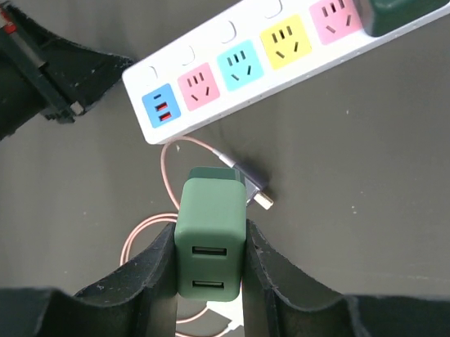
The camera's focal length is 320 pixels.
The estimated length of the green plug at [212, 204] is 2 inches.
The physical width of the green plug at [212, 204] comes out to 1 inch.
Relative to the camera, the power strip at [245, 61] sits at a depth of 11 inches.
The green plug at [212, 204] is at a depth of 5 inches.
